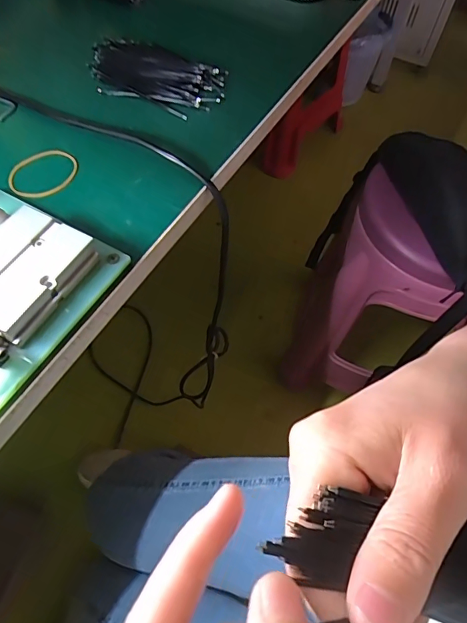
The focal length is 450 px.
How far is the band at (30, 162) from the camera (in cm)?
33.5
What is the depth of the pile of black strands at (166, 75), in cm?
39.7
